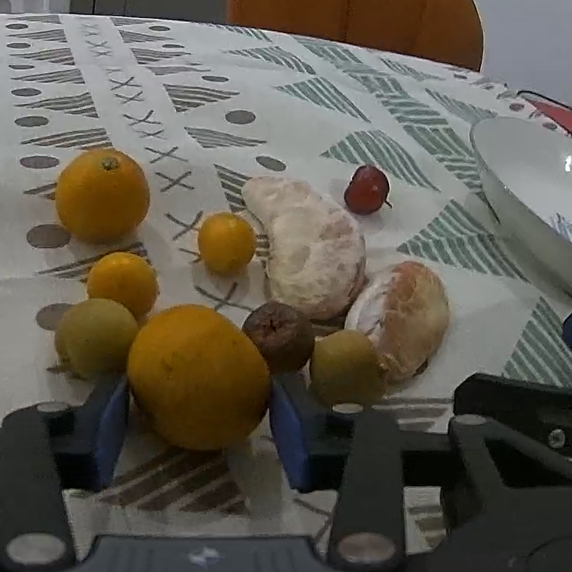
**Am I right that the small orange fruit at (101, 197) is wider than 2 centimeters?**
yes

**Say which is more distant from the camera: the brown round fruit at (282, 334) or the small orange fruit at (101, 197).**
the small orange fruit

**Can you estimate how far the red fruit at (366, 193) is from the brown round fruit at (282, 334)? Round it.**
roughly 13 centimeters

